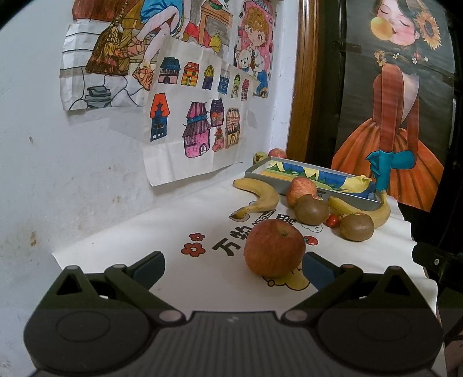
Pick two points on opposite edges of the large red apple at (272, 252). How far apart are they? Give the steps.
Actual size: about 6.8 cm
Edge pixels: (264, 276), (284, 221)
Apparent size = sqrt((284 - 264)^2 + (276 - 221)^2) = 59 px
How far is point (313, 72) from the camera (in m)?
0.643
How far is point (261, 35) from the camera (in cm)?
51.0
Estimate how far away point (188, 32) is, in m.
0.299
